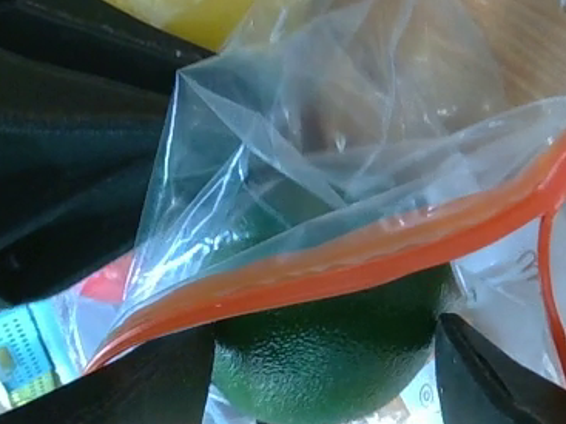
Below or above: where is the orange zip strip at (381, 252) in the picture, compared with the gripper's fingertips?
above

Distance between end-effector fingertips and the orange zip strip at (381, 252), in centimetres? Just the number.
5.6

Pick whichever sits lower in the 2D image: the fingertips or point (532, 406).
point (532, 406)

